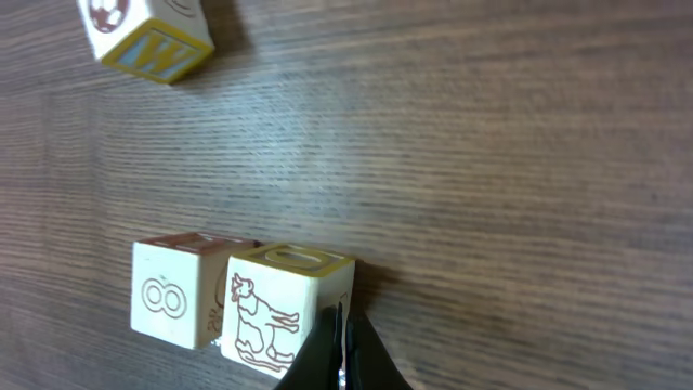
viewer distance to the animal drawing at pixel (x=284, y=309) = 8.9 centimeters
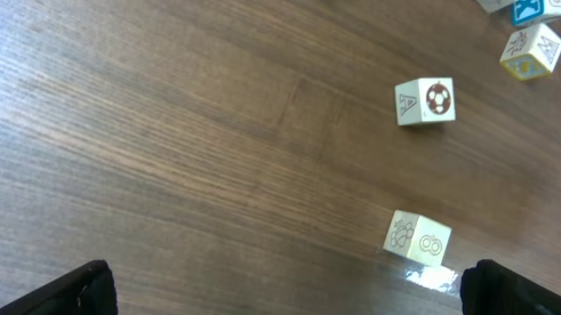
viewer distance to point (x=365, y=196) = 26.8 centimeters
